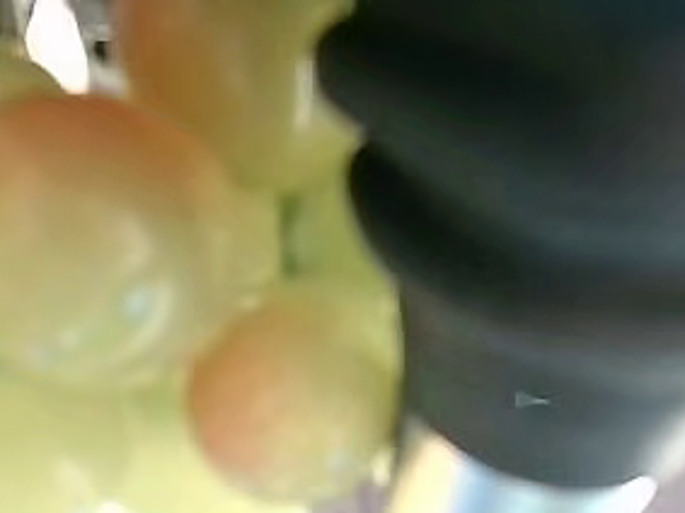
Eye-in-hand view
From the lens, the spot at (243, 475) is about 8 cm away.
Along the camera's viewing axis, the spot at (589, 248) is 6 cm out.
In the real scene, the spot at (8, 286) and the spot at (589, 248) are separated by 5 cm, point to point.
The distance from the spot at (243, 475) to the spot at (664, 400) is 4 cm.
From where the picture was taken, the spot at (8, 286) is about 6 cm away.
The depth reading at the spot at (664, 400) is 7 cm.
